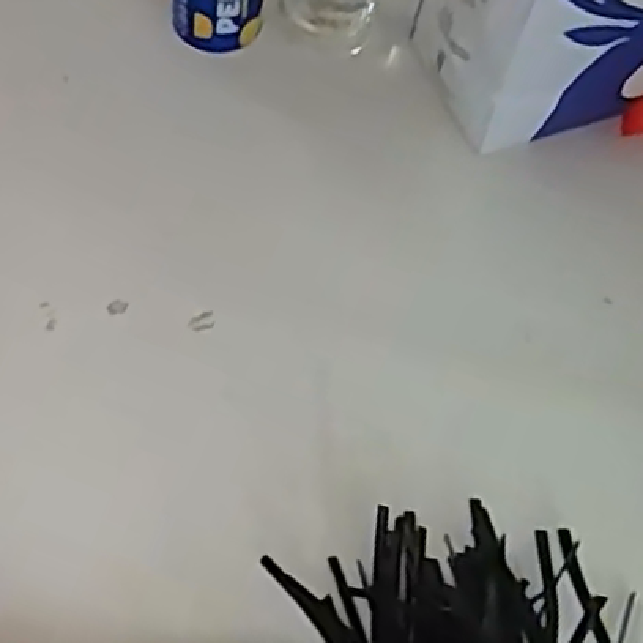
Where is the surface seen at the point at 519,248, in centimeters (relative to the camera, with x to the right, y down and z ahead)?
(12.9, -4.8, 65.4)

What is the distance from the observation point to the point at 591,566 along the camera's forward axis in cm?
56.5

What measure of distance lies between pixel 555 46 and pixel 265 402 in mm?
281

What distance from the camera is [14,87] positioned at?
2.220 ft

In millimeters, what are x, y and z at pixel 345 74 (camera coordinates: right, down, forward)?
(17, -181, 719)

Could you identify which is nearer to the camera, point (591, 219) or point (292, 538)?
point (292, 538)

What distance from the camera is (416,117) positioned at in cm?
69.0

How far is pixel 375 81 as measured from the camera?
2.343 ft

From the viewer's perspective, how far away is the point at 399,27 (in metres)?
0.740

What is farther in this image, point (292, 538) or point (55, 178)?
point (55, 178)

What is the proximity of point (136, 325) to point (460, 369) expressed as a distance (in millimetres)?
201

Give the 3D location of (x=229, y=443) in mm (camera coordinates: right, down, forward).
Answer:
(-55, 72, 577)

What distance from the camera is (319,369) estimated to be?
0.598 m

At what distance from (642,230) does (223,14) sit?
0.321m

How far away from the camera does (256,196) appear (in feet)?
2.126

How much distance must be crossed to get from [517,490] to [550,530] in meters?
0.028

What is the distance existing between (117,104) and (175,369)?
0.657 ft

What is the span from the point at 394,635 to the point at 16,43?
18.78 inches

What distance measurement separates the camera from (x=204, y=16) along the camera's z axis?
2.204 feet

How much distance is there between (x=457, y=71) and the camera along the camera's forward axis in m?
0.655

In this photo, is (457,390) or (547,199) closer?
(457,390)
